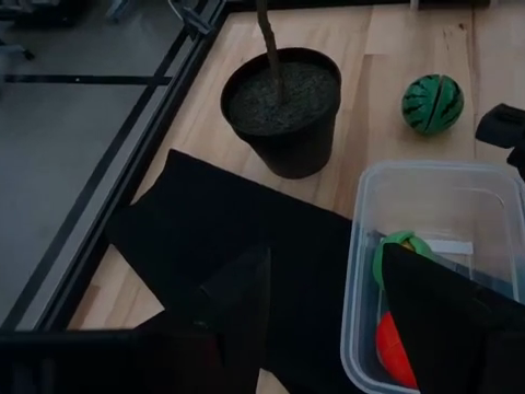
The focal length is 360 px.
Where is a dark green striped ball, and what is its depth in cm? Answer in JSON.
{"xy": [433, 97], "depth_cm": 36.9}
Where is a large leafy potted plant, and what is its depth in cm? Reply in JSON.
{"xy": [280, 93], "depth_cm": 36.6}
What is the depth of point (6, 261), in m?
1.556
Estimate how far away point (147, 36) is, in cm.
233.0
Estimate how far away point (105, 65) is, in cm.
224.2
